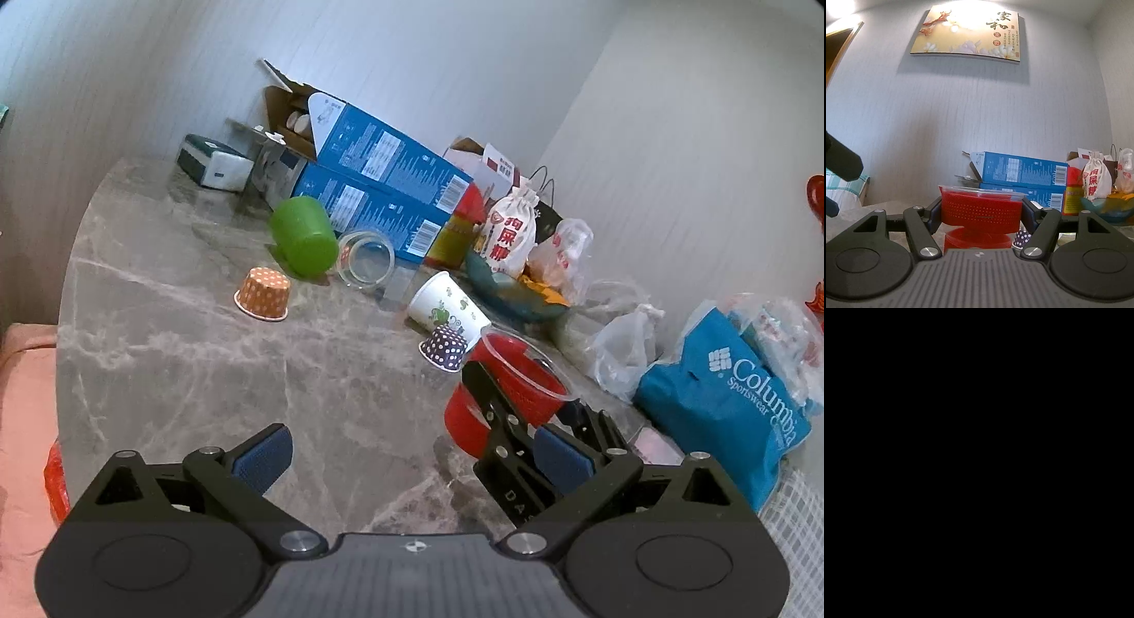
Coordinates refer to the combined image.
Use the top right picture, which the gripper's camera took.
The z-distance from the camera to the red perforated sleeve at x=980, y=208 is 113 millimeters.
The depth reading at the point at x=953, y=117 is 881 millimeters.
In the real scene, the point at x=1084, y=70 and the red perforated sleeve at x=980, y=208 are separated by 1338 millimeters, point to point.
